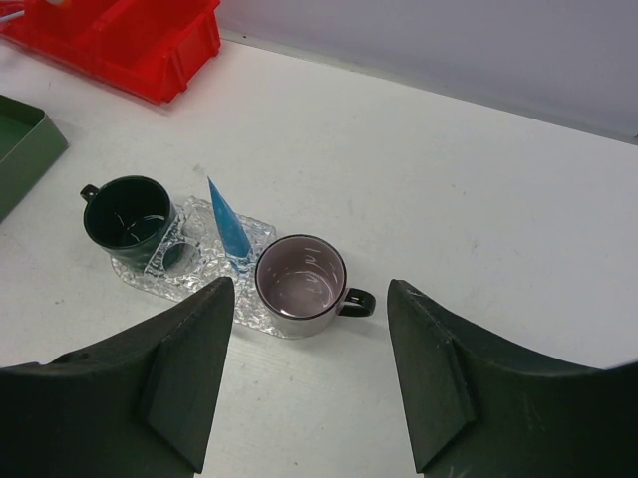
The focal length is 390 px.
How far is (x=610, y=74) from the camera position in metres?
0.544

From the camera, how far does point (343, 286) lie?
37.5cm

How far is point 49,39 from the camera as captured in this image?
22.97 inches

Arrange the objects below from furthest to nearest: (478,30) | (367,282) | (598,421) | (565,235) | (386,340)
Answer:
(478,30) > (565,235) > (367,282) > (386,340) > (598,421)

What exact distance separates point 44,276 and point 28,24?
15.55 inches

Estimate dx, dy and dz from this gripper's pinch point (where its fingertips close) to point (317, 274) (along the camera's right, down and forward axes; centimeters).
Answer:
(0.4, 2.4, 30.7)

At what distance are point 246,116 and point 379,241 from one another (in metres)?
0.276

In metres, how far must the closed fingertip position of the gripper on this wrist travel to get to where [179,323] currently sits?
0.062

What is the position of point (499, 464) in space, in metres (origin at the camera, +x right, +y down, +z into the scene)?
(0.031, 0.039, 0.066)

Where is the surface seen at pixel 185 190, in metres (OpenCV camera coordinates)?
(-0.175, -0.063, 0.525)

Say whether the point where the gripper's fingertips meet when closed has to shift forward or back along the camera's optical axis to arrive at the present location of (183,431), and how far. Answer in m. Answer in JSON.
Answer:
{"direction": "back", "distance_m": 0.056}

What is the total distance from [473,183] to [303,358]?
330mm

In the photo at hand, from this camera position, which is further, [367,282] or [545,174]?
[545,174]

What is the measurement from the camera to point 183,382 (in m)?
0.093

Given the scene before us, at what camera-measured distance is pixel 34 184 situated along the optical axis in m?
0.521

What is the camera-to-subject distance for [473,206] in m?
0.526

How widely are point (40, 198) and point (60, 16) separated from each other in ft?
1.025

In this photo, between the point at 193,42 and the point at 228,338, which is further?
the point at 193,42

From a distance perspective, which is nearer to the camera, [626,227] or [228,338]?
[228,338]

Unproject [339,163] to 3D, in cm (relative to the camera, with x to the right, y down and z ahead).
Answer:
(3.1, -10.4, 55.1)

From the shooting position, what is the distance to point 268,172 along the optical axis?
0.541m

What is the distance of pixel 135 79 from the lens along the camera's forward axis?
553 mm

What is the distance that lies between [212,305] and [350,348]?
34.3 cm

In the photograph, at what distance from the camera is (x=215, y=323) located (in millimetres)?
122

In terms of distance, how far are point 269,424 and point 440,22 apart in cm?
57.1

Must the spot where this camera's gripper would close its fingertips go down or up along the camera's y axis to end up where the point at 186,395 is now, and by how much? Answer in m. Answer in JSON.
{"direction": "down", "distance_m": 0.020}

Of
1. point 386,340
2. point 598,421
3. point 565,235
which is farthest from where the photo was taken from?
point 565,235
